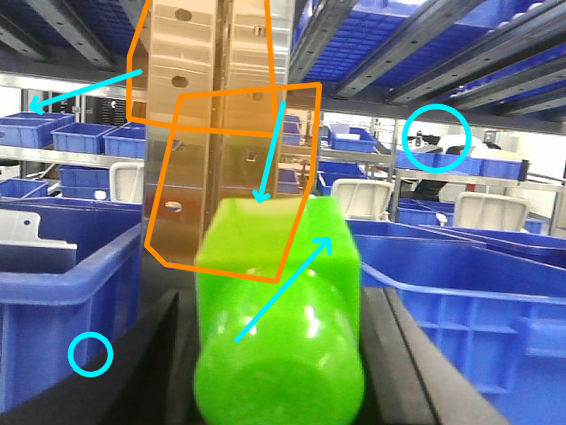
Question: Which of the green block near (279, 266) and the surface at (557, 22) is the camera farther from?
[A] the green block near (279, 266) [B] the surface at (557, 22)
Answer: B

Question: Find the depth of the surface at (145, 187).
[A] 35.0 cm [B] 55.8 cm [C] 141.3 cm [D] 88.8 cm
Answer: A

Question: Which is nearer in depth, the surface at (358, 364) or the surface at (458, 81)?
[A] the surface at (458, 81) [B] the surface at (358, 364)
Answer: B

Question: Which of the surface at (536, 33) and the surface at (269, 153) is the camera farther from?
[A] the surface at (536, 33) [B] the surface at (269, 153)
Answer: A

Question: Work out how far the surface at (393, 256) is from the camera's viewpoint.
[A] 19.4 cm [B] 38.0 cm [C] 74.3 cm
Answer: C

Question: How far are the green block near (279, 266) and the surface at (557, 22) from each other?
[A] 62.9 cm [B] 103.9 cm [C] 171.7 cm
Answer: A

